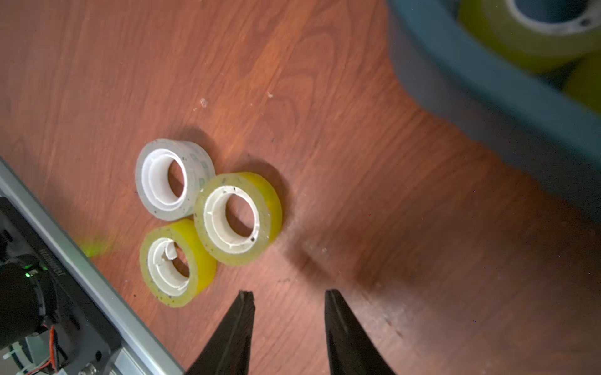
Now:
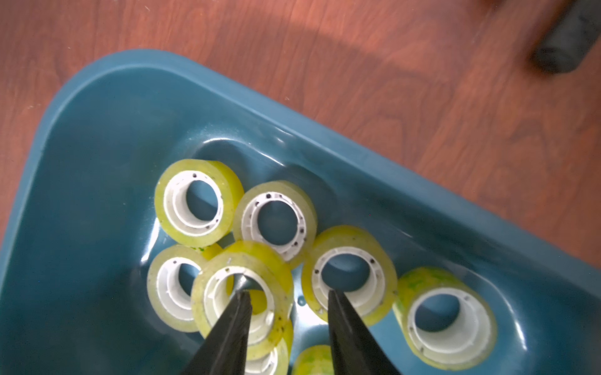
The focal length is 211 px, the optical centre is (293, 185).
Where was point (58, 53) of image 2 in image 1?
out of view
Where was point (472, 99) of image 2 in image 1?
out of view
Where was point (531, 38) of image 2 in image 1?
out of view
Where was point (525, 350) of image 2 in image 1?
out of view
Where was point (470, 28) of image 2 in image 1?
out of view
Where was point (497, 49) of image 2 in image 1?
out of view
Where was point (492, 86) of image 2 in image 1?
out of view
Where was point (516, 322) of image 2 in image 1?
out of view
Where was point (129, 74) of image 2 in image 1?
out of view
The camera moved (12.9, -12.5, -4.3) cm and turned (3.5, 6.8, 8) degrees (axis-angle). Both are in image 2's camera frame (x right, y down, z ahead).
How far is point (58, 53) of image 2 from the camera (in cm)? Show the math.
Match in image 1: out of view, so can't triangulate
Depth ≈ 14.8 cm
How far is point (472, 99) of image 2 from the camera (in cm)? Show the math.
Match in image 1: out of view, so can't triangulate
Depth ≈ 10.9 cm
